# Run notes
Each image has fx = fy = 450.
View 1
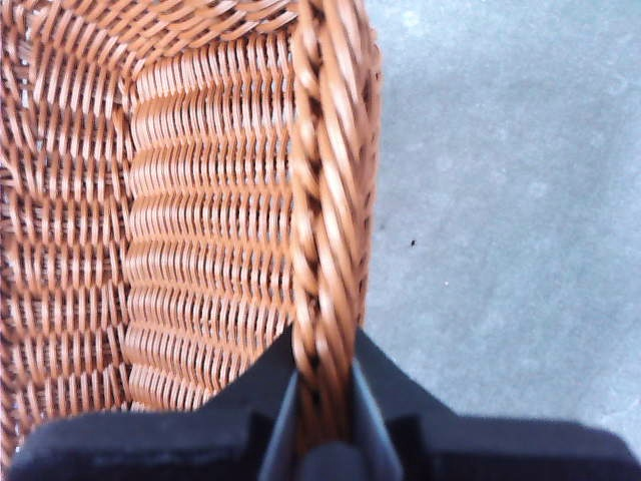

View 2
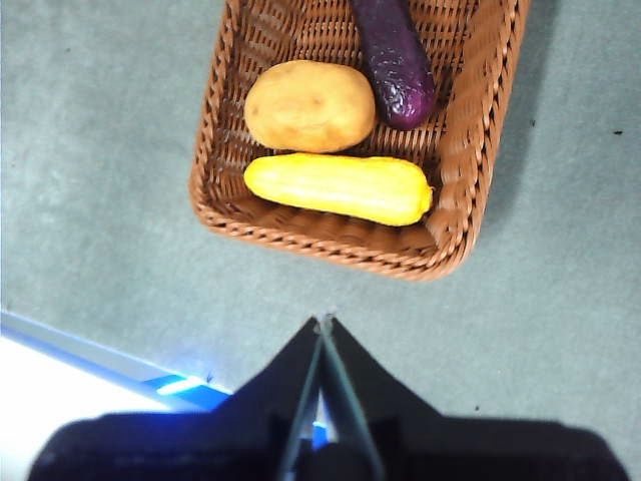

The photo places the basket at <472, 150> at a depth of 10.5 in.
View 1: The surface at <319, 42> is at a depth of 3.7 in.
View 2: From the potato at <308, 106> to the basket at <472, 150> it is 4.1 in.
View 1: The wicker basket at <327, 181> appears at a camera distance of 3.6 in.
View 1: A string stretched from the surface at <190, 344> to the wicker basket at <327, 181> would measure 5.3 in.
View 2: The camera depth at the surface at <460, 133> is 11.4 in.
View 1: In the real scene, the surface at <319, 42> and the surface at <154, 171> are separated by 5.9 in, point to point.
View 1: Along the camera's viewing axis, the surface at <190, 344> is 7.8 in out.
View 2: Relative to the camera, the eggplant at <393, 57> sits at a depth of 11.3 in.
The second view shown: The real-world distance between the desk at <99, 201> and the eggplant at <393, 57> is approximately 11.3 in.
